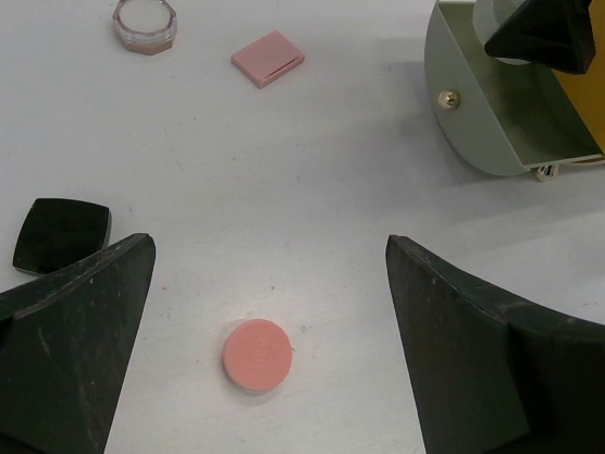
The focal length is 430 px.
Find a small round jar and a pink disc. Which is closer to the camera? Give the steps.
Small round jar: pixel (145, 21), depth ≈ 46.6 cm
Pink disc: pixel (259, 347), depth ≈ 34.3 cm
Depths: 34.3 < 46.6
Closer to the camera: pink disc
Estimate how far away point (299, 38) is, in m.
0.54
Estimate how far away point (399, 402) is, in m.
0.36
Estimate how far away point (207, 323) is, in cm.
36.1
